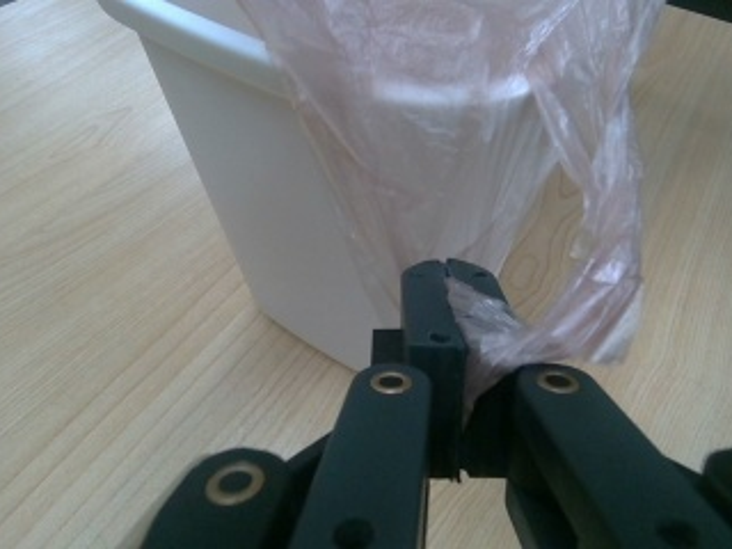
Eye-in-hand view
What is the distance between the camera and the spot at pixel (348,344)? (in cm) 20.7 cm
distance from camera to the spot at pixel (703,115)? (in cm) 34.5 cm
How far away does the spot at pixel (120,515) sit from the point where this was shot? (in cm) 19.3 cm
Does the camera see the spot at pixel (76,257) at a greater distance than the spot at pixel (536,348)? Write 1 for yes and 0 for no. 1
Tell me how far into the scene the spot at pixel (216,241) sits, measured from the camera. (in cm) 27.3 cm
